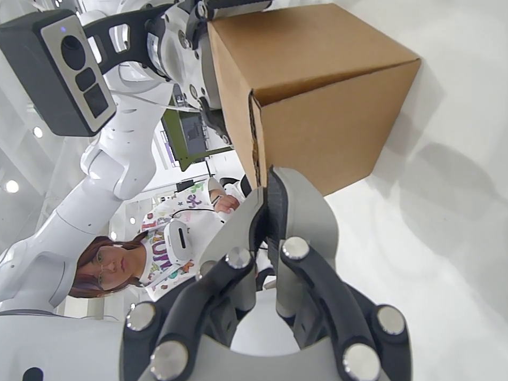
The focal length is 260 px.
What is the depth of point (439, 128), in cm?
11.1
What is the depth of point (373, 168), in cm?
16.8
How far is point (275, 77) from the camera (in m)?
0.10
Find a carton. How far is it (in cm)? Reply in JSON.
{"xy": [316, 90], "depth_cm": 10.2}
